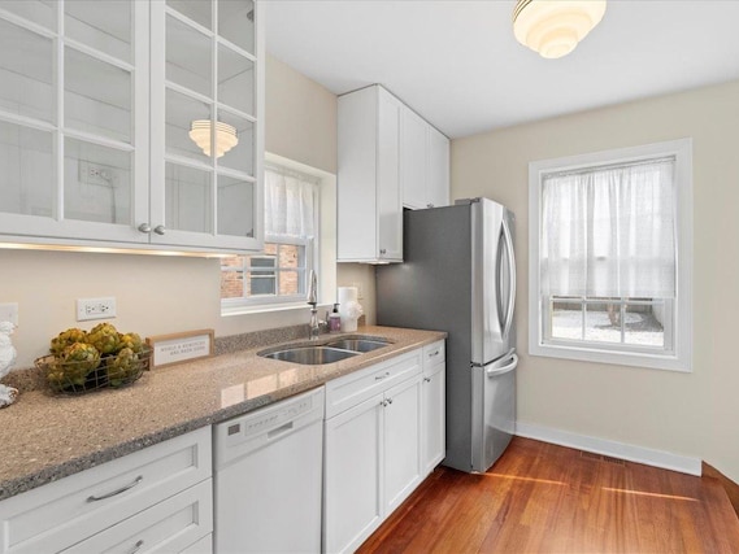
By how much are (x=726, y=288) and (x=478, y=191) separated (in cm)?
183

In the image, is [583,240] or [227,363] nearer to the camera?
[227,363]

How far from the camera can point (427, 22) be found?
1.88 meters

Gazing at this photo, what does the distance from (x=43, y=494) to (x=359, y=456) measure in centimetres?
119

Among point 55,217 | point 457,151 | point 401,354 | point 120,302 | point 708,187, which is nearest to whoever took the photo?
point 55,217

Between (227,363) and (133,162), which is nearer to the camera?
(133,162)

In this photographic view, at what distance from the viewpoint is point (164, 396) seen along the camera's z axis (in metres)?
1.24

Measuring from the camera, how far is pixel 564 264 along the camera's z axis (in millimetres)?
3018

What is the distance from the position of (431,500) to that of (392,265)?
156 cm

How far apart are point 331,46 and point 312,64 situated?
228mm

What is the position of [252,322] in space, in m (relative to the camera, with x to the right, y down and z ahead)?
(-0.64, 0.25, 2.08)

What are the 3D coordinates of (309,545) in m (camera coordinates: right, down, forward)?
(-0.23, 1.04, 1.48)

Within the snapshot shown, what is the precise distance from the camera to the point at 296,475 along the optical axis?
141 centimetres

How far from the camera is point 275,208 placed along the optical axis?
239 cm

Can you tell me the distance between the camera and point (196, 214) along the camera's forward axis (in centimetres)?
146

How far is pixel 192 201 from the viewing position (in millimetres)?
1453

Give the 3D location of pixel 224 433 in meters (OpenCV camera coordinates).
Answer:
(-0.44, 0.48, 1.15)

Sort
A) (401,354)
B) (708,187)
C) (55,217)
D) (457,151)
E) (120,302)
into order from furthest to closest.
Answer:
1. (457,151)
2. (708,187)
3. (401,354)
4. (120,302)
5. (55,217)

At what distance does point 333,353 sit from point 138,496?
130 cm

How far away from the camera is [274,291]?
8.05 feet

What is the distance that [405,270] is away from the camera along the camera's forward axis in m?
2.81

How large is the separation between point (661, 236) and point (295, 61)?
2716 mm

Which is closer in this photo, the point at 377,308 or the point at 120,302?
the point at 120,302
